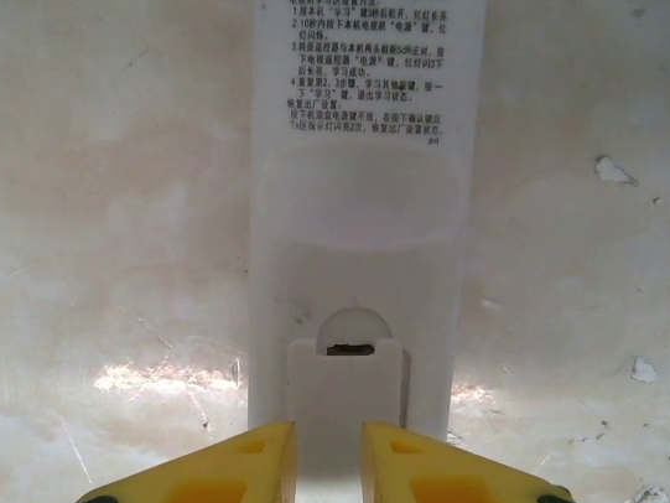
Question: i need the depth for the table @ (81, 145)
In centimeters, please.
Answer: 11.9

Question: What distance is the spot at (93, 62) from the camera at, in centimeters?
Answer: 11.6

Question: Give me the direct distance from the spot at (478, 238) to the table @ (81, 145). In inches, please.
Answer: 4.0

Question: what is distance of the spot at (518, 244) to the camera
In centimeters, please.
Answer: 12.4

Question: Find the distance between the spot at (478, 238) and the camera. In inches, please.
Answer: 4.9

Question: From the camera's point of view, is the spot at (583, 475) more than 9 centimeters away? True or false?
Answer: True

